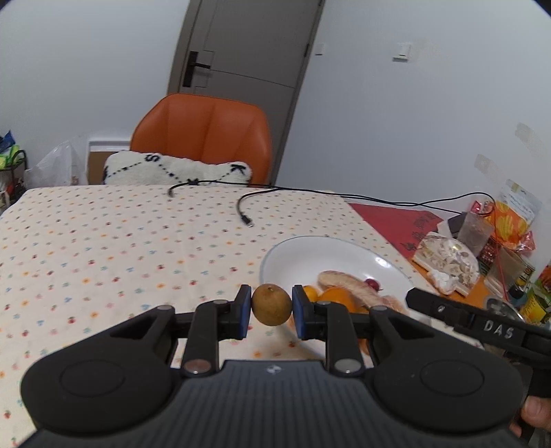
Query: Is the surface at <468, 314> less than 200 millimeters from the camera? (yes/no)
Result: yes
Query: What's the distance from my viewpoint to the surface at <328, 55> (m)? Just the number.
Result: 1.328
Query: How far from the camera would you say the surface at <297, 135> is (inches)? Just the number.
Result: 66.4
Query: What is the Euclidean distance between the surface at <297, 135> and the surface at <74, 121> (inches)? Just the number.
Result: 59.6
